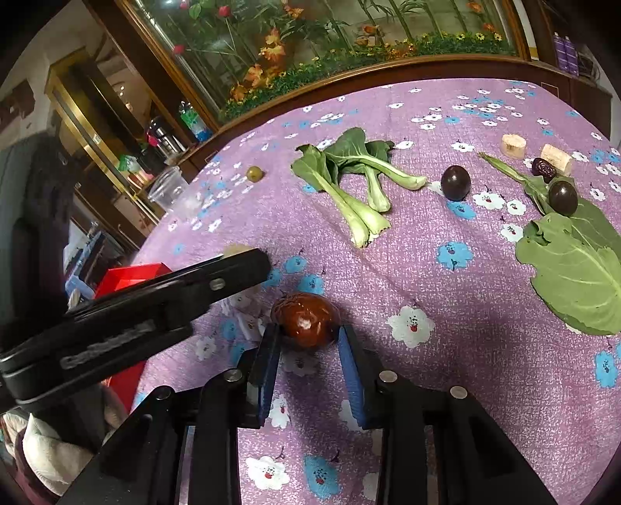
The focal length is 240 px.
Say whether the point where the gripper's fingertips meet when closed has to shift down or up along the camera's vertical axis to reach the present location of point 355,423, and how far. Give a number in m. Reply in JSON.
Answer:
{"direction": "down", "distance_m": 0.043}

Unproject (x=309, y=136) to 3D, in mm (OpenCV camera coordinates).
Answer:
(4, -221, 358)

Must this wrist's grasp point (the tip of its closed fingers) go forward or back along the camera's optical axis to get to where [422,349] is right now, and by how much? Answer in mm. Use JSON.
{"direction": "back", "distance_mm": 21}

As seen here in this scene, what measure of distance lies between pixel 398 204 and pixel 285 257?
102 mm

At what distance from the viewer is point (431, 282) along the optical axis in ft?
0.415

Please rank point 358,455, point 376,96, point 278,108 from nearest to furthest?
point 358,455, point 376,96, point 278,108

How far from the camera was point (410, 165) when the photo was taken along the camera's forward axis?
203 millimetres

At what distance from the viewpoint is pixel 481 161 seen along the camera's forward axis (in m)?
0.165

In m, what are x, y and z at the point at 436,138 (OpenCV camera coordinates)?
(0.147, -0.147, 0.213)

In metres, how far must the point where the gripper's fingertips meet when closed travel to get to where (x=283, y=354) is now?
0.029

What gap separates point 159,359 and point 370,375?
0.217 meters

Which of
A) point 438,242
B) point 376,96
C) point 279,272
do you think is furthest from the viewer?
point 376,96

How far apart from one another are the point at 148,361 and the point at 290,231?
0.209 m

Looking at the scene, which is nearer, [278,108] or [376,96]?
[376,96]

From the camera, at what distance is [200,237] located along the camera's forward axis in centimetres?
30.6

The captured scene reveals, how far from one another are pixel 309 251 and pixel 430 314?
105mm

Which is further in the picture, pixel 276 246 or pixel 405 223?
pixel 276 246

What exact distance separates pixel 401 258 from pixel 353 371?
0.290 ft

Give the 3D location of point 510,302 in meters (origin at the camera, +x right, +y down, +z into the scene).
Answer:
(0.113, 0.019, 0.095)

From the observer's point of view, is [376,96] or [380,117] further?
[376,96]

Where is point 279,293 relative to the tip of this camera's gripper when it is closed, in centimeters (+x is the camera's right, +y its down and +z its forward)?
(-2.2, -1.7, 4.8)

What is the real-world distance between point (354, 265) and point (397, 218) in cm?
5.2

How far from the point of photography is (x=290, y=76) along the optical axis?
0.932 m

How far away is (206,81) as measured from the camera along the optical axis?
1.002 meters

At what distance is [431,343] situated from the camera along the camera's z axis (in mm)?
108

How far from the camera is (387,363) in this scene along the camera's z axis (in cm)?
11.4

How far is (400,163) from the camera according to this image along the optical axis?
0.211 metres
